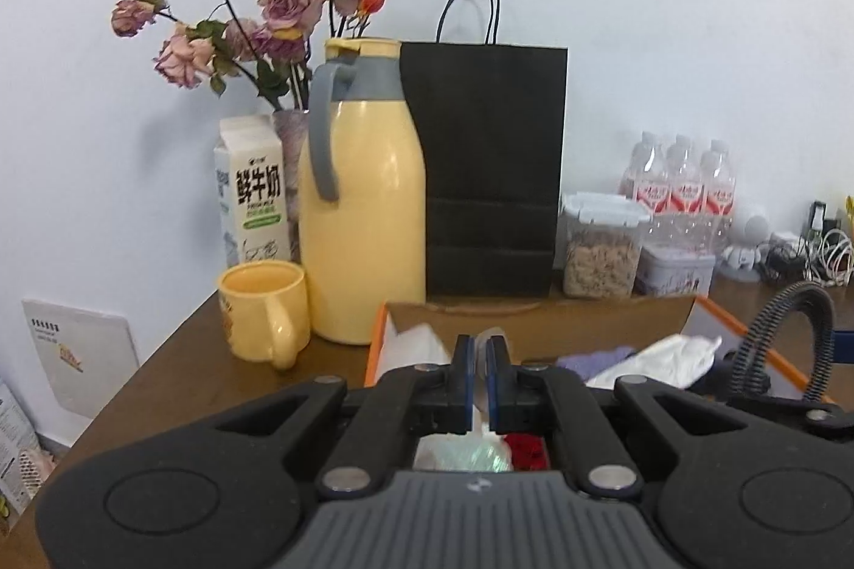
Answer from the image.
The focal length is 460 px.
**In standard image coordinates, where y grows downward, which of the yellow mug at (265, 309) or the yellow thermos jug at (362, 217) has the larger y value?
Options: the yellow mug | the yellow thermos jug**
the yellow mug

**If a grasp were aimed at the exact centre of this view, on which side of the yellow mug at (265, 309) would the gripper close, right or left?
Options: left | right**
right

